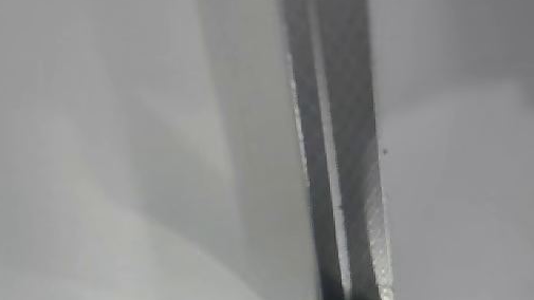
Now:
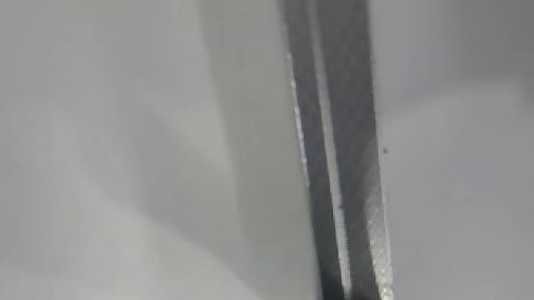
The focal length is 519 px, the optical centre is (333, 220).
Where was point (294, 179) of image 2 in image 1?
[292, 175]
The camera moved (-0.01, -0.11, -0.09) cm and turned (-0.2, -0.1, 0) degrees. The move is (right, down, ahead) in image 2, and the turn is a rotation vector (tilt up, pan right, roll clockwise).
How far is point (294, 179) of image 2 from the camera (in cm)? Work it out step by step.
In image 1: (292, 175)
Lens distortion: small
With the camera's turn undone = (292, 175) rotated by (0.2, 0.1, 0) degrees = (293, 173)
Disparity in y = 173 − 179 = -6 px, too small to triangulate
Depth ≈ 11.4 cm
